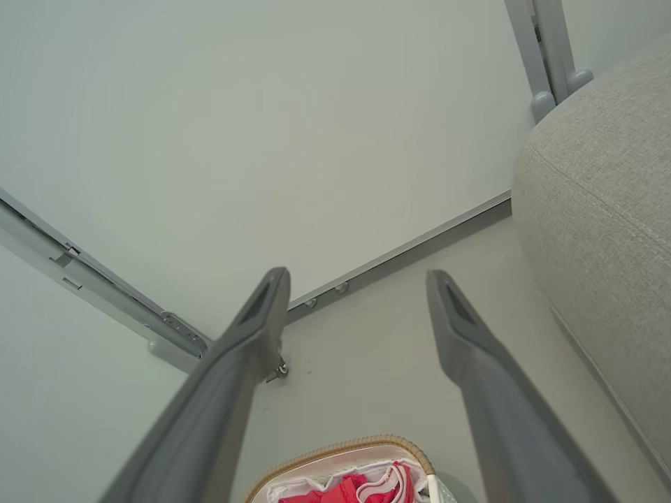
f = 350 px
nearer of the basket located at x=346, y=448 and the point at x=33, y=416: The basket located at x=346, y=448
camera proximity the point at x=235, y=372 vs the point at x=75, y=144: The point at x=235, y=372
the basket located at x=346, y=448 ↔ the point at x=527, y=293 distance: 40.8 centimeters
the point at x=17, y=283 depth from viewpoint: 60.3 centimeters
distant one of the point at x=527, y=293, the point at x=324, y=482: The point at x=527, y=293
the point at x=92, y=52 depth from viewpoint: 53.2 centimeters
